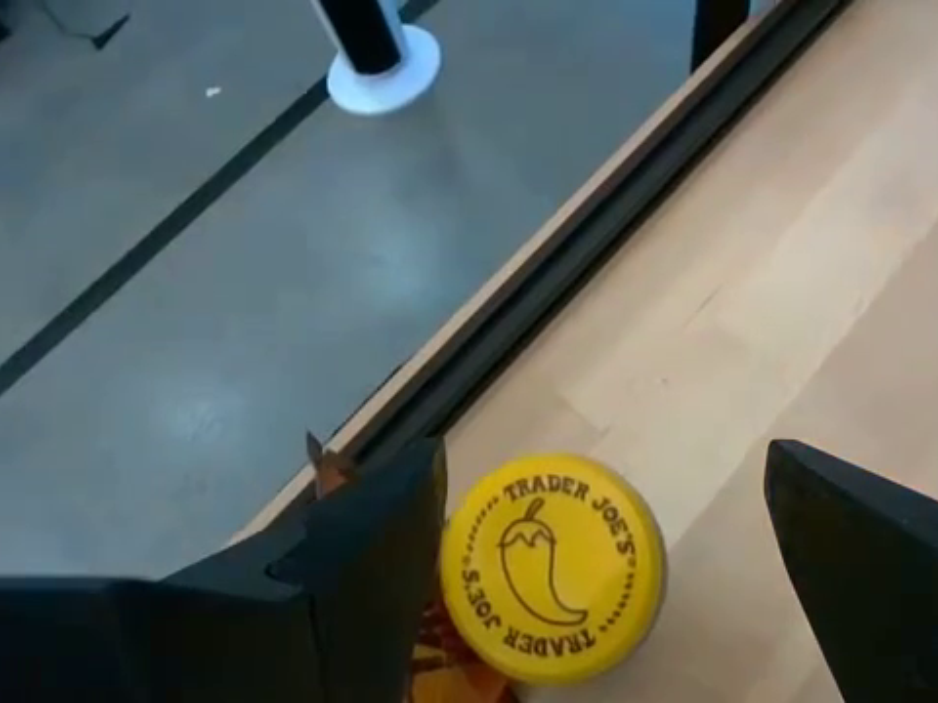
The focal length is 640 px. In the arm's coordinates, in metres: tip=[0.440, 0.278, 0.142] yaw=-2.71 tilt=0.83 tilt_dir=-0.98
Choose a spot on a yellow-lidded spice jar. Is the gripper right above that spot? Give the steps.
Yellow-lidded spice jar: at (552, 573)
Going straight down, the gripper lands at: (602, 506)
Offset right in the image ≈ -0.010 m
Offset up in the image ≈ -0.013 m
Image right, in the arm's axes = (cos(yaw), sin(yaw)) = (cos(-2.71), sin(-2.71)) = (-0.908, -0.418)
Image up, in the arm's axes = (-sin(yaw), cos(yaw)) = (0.418, -0.908)
Move = offset right × image right + offset up × image up = -0.010 × (-0.908, -0.418) + (-0.013) × (0.418, -0.908) = (0.004, 0.016) m
Target = tip + move = (0.440, 0.278) + (0.004, 0.016) = (0.444, 0.294) m
Length of the move = √(0.004² + 0.016²) = 0.016 m
Lined up (within 0.02 m)? 0.016 < 0.02, so yes
